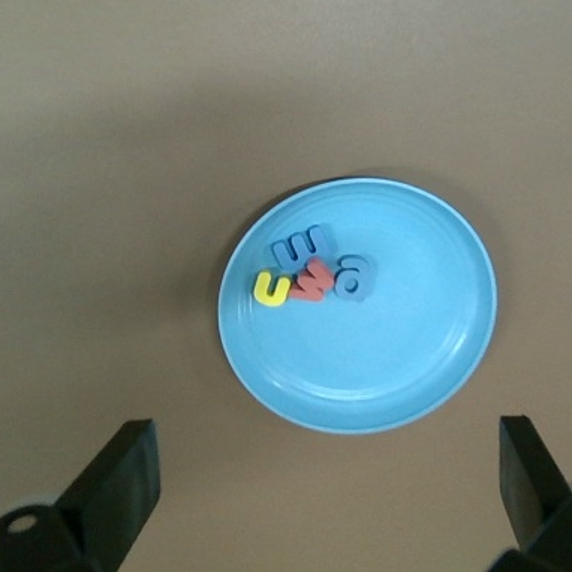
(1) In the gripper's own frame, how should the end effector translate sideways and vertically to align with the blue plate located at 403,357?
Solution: 40 mm right; 82 mm down
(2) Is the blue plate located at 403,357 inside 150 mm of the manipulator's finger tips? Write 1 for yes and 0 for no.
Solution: 0
